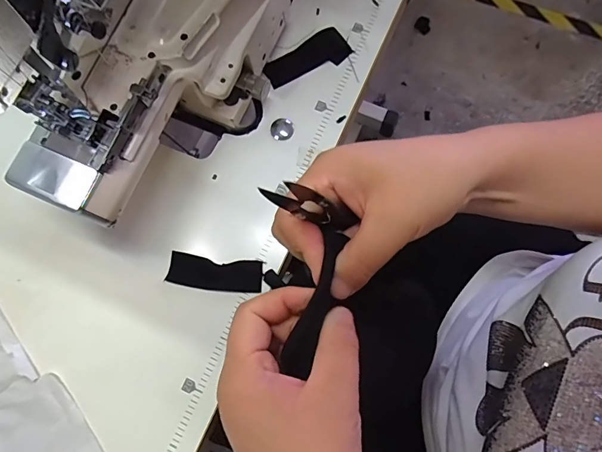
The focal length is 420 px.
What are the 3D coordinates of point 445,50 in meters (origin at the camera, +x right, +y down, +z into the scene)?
(0.474, -0.575, 1.365)

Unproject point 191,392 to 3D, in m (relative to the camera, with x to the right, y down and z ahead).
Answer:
(-0.098, 0.149, 0.375)

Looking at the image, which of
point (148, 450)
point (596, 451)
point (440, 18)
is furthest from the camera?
point (440, 18)

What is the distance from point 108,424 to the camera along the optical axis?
37.1 cm

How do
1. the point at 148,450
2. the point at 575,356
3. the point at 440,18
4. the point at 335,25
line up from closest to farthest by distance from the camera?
the point at 575,356 → the point at 148,450 → the point at 335,25 → the point at 440,18

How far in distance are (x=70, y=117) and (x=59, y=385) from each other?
0.244 metres

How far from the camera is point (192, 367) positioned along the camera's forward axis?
14.94 inches

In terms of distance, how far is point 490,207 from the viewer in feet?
0.886

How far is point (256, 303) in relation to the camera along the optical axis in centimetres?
22.0

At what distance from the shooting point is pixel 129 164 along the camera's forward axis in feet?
1.048

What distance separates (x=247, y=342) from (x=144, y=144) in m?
0.193

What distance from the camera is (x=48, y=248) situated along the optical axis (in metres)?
0.411

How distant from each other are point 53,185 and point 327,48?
0.981ft

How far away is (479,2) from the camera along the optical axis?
1.460 meters

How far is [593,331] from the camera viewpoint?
237mm

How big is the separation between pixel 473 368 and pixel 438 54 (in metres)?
1.251

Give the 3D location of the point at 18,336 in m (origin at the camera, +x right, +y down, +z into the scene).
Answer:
(-0.264, 0.103, 0.389)

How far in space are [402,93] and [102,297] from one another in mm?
1155

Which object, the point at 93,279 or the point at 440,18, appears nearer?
the point at 93,279

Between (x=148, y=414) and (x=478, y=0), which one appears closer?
(x=148, y=414)

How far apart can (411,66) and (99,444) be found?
4.306 feet

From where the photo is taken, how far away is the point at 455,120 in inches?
51.08

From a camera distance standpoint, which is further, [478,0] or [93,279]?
[478,0]
